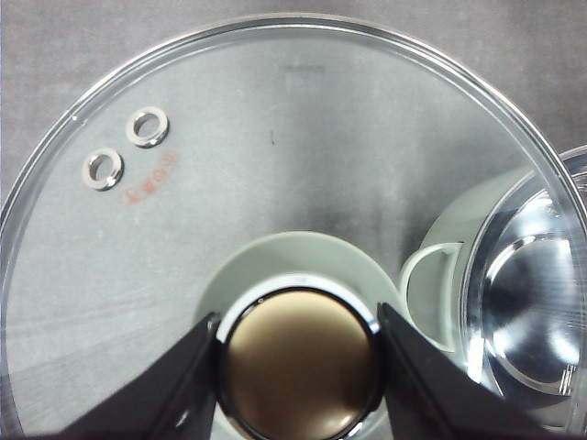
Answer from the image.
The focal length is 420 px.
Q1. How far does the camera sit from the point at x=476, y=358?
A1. It's 262 millimeters away.

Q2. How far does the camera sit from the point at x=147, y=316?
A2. It's 400 millimeters away.

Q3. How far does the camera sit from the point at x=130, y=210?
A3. It's 415 millimeters away.

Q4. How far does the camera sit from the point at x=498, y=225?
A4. It's 275 millimeters away.

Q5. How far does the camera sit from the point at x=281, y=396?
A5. It's 93 millimeters away.

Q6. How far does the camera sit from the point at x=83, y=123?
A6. It's 183 millimeters away.

